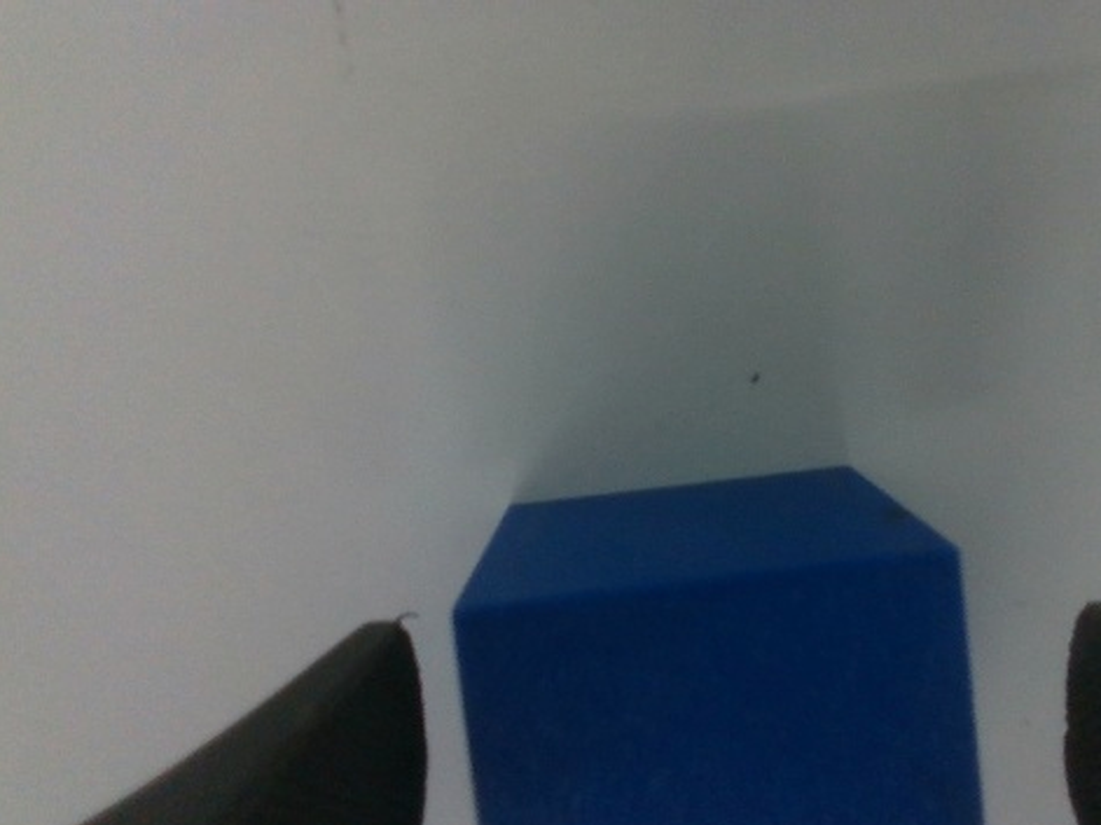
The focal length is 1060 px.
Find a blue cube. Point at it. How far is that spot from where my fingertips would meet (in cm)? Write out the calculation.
Where the fingertips would meet: pixel (742, 697), depth ≈ 11.9 cm
Blue cube: pixel (711, 639), depth ≈ 11.7 cm
Forward = object depth − fingertip depth = 11.7 − 11.9 = -0.2 cm
Right of the fingertips ≈ -0.3 cm
Down from the fingertips ≈ -0.7 cm
Total distance = √(forward² + right² + down²) = √((-0.2)² + (-0.3)² + (-0.7)²) = 0.8 cm
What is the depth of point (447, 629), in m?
0.159
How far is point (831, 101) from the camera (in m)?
0.154
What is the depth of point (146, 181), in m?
0.146
